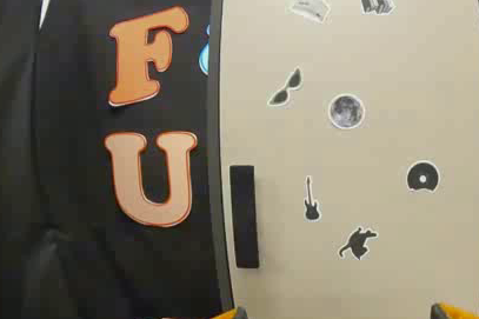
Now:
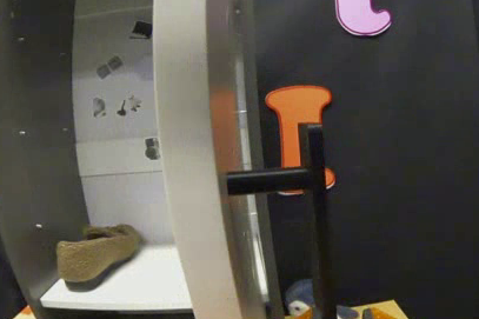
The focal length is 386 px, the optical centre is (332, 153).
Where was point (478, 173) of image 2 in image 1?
out of view
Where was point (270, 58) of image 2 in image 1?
hidden
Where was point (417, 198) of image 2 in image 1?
out of view
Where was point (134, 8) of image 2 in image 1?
hidden
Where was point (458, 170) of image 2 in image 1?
out of view
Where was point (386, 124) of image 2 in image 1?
out of view
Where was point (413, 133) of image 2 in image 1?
out of view
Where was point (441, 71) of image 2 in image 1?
out of view
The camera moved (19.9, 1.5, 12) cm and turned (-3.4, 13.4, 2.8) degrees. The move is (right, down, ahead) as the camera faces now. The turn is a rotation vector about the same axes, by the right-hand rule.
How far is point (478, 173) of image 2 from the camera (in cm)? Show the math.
In image 1: out of view, so can't triangulate
Depth ≈ 106.8 cm
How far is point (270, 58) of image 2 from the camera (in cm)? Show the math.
In image 1: hidden, so can't triangulate
Depth ≈ 95.7 cm
